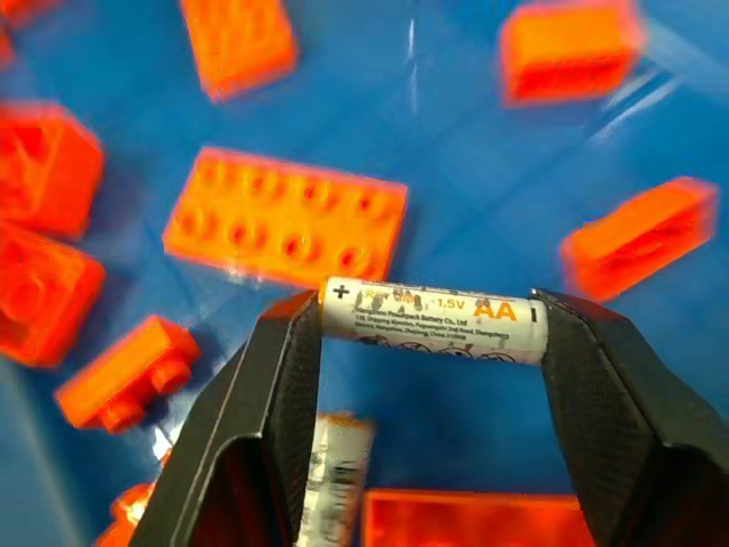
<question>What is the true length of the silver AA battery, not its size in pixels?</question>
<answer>4.8 cm</answer>
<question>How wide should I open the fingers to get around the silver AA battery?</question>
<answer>1.4 cm</answer>
